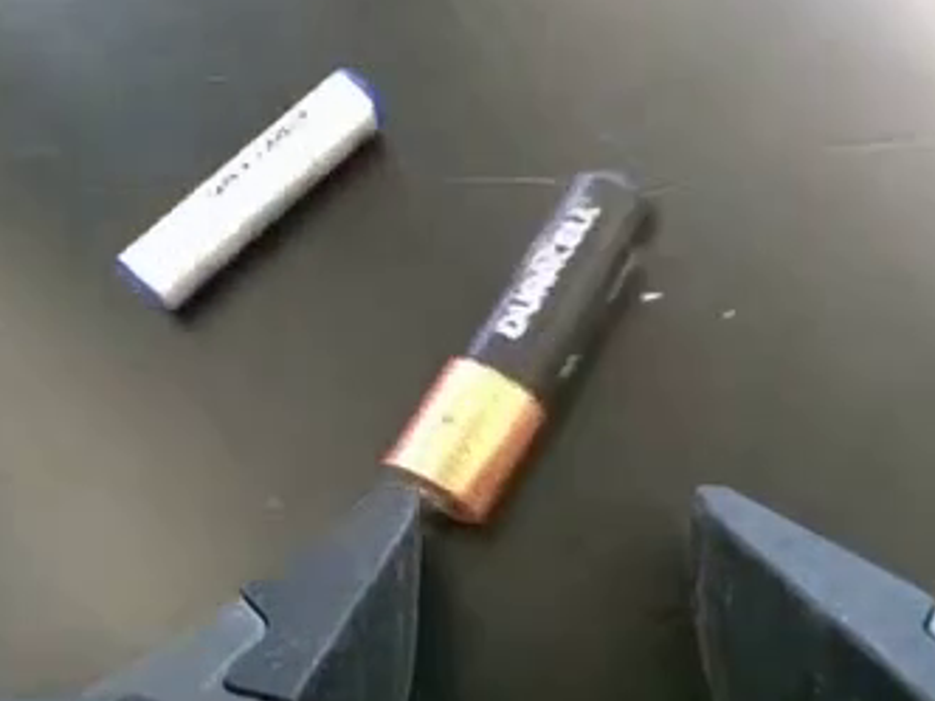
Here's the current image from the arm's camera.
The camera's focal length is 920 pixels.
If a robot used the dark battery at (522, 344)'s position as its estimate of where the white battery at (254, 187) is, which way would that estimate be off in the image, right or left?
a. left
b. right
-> b.
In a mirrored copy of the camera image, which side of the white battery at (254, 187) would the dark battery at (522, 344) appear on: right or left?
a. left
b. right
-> a.
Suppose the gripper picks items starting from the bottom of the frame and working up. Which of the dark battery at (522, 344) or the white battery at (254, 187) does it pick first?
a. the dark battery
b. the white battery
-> a.
